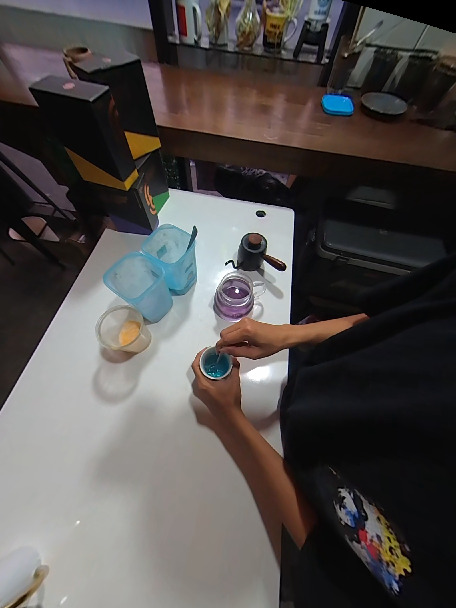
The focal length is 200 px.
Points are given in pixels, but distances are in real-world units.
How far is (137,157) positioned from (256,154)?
333 millimetres

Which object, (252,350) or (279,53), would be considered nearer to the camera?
(252,350)

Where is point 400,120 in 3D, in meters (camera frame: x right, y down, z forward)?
(0.510, -0.543, 0.598)

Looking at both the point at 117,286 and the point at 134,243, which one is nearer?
the point at 117,286

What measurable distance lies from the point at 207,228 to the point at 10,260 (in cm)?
150.0

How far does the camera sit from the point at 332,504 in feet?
0.752

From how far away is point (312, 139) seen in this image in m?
0.579

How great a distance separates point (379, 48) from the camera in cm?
64.2

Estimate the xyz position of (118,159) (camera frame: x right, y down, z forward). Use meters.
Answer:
(-0.226, -0.297, 0.416)

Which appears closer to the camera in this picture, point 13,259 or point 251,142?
point 251,142

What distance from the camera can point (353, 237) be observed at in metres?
0.835

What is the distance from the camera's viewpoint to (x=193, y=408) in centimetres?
43.0

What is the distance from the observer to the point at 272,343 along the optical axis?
346 millimetres

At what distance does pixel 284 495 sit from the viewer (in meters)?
0.311

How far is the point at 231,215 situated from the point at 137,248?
13.06 inches

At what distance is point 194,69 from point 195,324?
0.949 meters

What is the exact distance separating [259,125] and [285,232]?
314 millimetres

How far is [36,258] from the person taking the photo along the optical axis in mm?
1400

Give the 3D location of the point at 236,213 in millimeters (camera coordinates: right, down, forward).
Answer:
(30, -311, 690)

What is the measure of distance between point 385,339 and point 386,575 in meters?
0.207

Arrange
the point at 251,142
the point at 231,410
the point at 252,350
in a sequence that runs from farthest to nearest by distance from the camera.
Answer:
1. the point at 251,142
2. the point at 231,410
3. the point at 252,350

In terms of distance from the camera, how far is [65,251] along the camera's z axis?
3.968 feet

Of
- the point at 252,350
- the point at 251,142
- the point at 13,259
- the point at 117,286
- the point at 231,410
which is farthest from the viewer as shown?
the point at 13,259
